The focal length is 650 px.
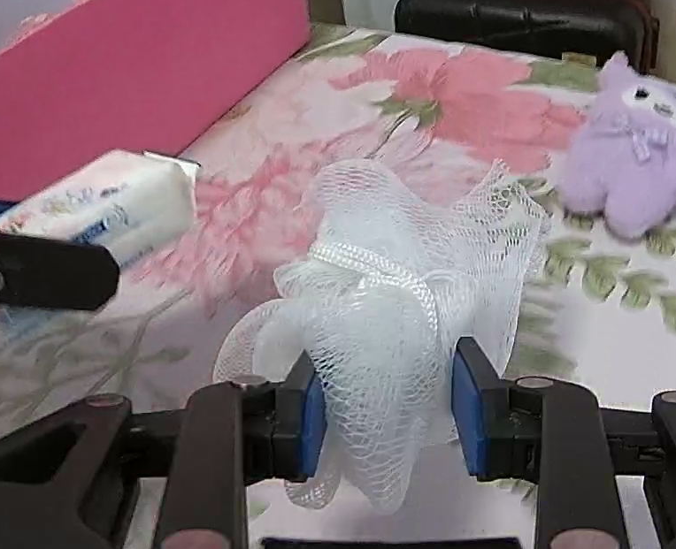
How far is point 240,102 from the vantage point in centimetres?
40.4

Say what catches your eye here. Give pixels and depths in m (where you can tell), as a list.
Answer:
- black suitcase [525, 5]: 0.790 m
- white mesh bath sponge [396, 281]
- wipes [113, 204]: 0.179 m
- purple plush [662, 147]: 0.265 m

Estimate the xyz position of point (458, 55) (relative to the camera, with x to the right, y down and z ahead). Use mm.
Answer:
(78, -143, 412)

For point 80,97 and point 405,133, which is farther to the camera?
point 405,133

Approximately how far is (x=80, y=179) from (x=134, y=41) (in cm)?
14.5

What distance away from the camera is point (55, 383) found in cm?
25.4

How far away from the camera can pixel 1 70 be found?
0.243 metres

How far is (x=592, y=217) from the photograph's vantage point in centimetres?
28.3

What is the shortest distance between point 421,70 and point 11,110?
0.833ft

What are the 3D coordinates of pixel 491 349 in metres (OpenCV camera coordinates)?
(0.034, 0.017, 0.144)

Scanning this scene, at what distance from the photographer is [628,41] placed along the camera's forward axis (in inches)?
29.47

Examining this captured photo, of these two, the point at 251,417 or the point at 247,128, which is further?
the point at 247,128

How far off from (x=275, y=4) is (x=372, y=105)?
101 mm

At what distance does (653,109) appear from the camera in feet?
0.914

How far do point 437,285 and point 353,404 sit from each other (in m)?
0.033

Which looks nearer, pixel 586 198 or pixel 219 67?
pixel 586 198

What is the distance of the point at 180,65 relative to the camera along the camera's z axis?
34.4 cm

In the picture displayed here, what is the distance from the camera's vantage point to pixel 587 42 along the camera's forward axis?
0.764m
